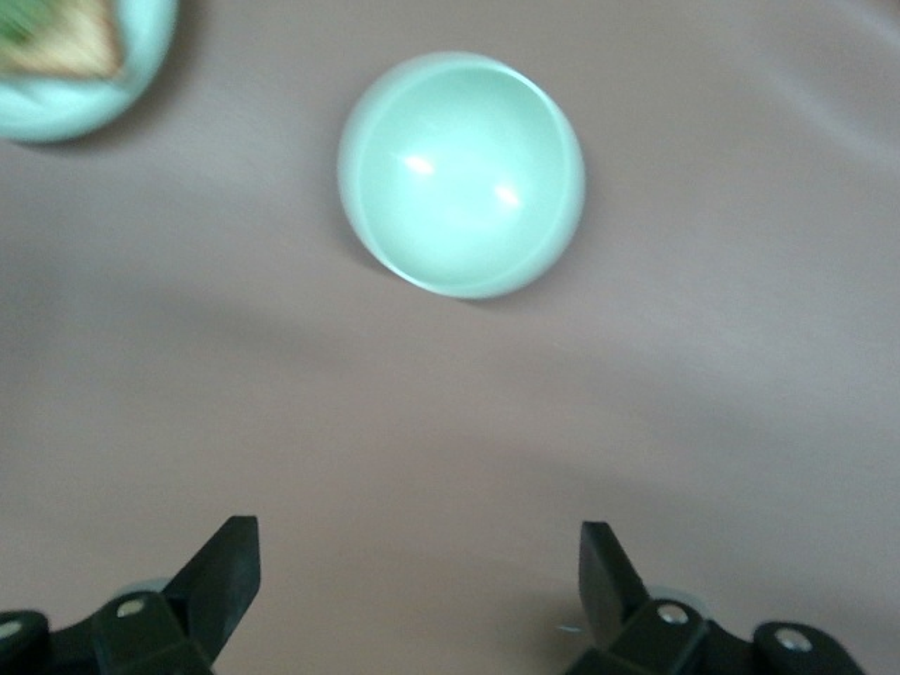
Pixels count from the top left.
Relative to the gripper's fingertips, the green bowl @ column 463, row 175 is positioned 1.6 cm right, 15.6 cm up and 21.1 cm forward.
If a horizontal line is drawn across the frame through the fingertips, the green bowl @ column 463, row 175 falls above it.
